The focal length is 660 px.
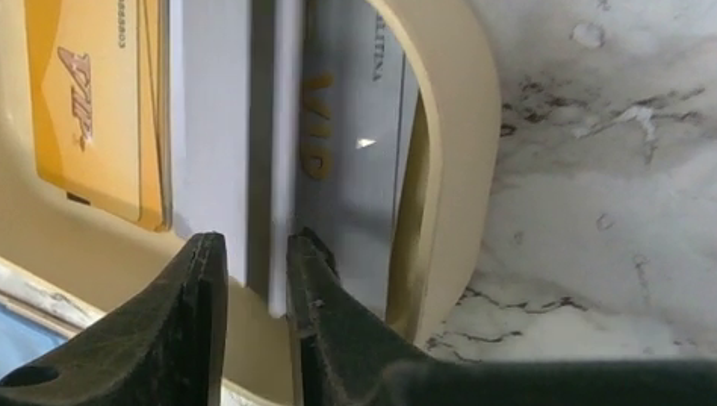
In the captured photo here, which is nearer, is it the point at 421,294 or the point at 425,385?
the point at 425,385

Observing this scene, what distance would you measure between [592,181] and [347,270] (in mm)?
59

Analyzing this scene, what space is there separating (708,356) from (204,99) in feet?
0.41

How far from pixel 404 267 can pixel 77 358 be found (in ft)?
0.29

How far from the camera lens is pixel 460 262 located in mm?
145

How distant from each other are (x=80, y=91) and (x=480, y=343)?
141 millimetres

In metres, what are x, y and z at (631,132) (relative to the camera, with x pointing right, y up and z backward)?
(0.054, 0.014, -0.138)

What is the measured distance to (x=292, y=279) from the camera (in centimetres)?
12.0

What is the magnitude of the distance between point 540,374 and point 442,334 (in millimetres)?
143

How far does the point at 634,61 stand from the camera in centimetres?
13.3

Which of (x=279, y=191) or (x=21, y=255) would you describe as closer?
(x=279, y=191)

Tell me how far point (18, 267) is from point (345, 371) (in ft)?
0.54

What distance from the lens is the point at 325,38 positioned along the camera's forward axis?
147 millimetres

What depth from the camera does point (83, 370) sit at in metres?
0.07

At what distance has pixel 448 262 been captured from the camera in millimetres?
135

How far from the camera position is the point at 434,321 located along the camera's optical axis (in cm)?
14.3

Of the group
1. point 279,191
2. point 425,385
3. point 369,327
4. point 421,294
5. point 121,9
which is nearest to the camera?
point 425,385

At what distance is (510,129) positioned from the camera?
149 mm

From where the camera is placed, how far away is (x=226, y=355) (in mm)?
163

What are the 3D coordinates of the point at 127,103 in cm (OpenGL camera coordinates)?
(-7.0, 3.0, -19.2)

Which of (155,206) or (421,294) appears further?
(155,206)

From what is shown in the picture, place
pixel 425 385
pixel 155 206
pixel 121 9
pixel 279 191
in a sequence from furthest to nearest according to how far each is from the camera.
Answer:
1. pixel 155 206
2. pixel 121 9
3. pixel 279 191
4. pixel 425 385

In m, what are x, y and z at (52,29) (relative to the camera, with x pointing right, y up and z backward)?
(-0.099, 0.056, -0.198)
